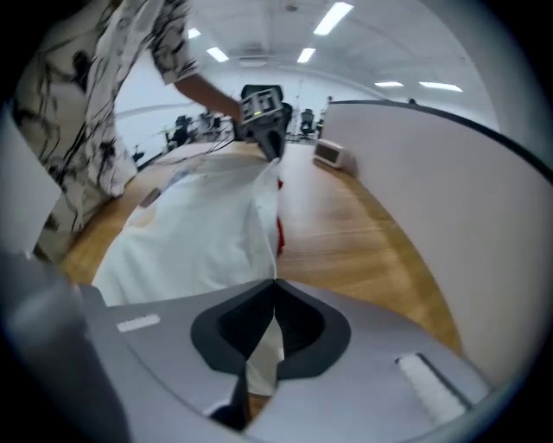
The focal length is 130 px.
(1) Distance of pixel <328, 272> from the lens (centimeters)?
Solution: 15.4 centimeters.
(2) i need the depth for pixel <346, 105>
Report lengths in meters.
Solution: 0.379 meters.
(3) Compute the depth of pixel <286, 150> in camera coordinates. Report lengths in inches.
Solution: 21.5 inches.
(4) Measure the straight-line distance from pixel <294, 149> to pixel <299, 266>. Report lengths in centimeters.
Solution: 55.6 centimeters.
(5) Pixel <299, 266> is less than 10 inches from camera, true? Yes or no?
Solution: Yes.
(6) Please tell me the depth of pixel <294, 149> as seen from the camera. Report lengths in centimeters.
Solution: 56.6 centimeters.
